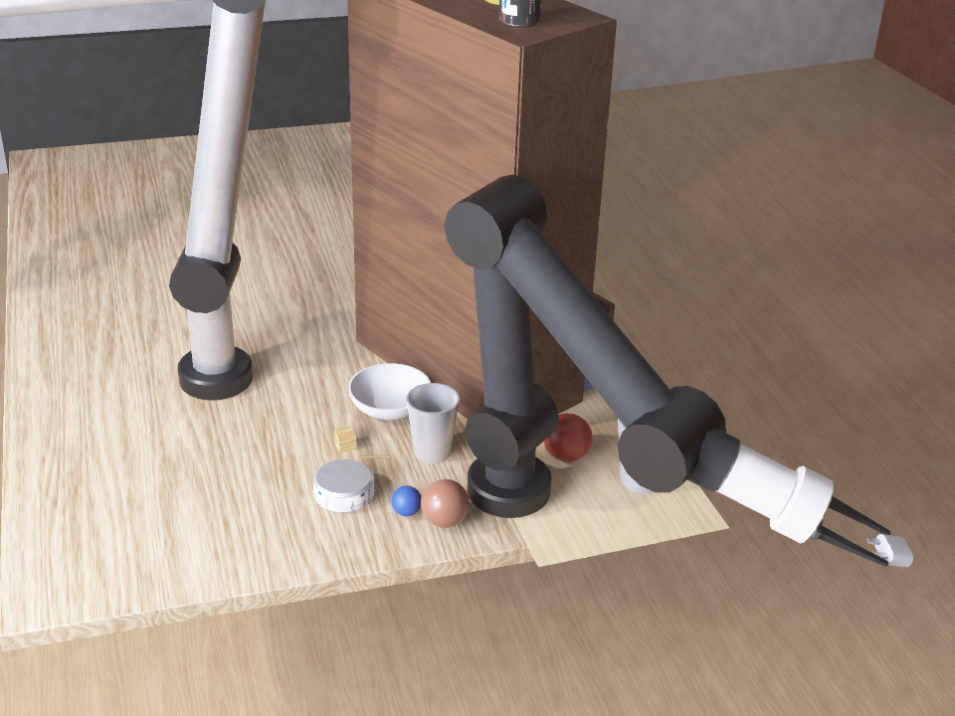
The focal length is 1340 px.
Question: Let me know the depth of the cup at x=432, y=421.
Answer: 1.91 m.

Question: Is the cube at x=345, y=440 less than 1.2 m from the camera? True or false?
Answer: False.

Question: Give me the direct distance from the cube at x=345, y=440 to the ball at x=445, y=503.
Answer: 0.24 m.

